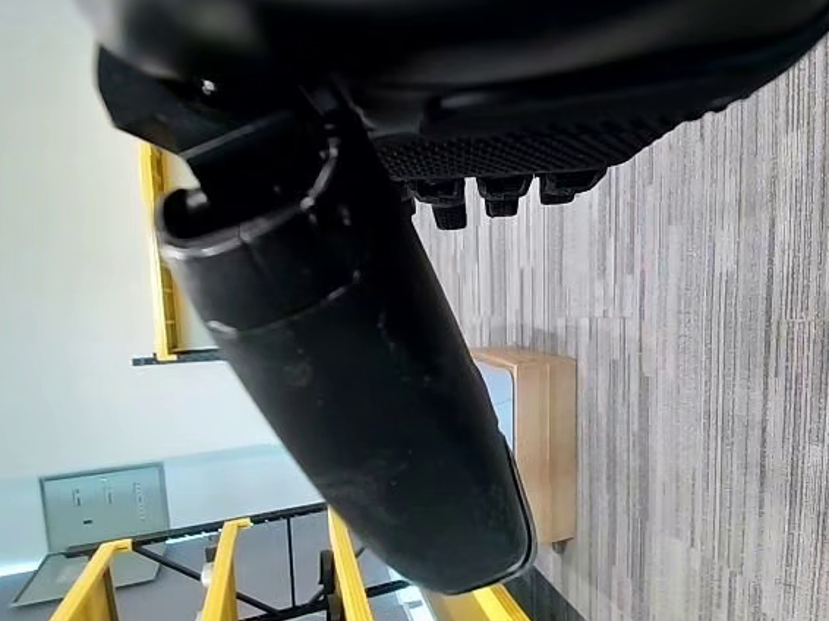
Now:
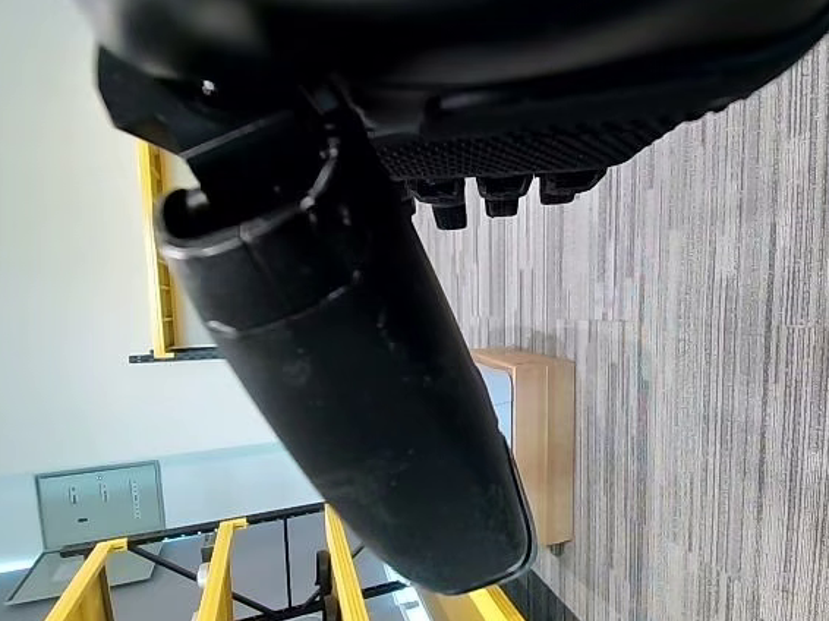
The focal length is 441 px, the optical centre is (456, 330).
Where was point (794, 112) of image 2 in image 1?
[792, 106]
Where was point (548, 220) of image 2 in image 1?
[548, 219]
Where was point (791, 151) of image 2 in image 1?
[789, 145]
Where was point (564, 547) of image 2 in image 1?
[567, 544]
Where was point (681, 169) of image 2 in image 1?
[680, 164]
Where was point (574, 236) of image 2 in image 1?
[574, 234]
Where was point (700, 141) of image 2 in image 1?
[699, 137]
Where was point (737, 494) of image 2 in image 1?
[738, 488]
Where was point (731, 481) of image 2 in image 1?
[733, 475]
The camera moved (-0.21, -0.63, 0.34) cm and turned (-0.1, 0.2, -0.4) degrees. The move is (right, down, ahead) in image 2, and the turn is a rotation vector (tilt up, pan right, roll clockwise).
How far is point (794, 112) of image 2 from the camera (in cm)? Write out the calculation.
Same point in image 1: (792, 106)
Lens distortion: small
Corrected for the turn = (792, 106) rotated by (0.1, -0.2, 0.4) degrees = (791, 108)
Shift in y = 108 - 112 = -4 px, too small to triangulate
Depth ~ 64.5 cm
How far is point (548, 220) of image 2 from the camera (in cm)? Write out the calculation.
Same point in image 1: (548, 219)
Lens distortion: small
Corrected for the turn = (548, 219) rotated by (0.1, -0.2, 0.4) degrees = (547, 219)
Shift in x = 547 - 548 = -1 px, too small to triangulate
Depth ~ 125.0 cm
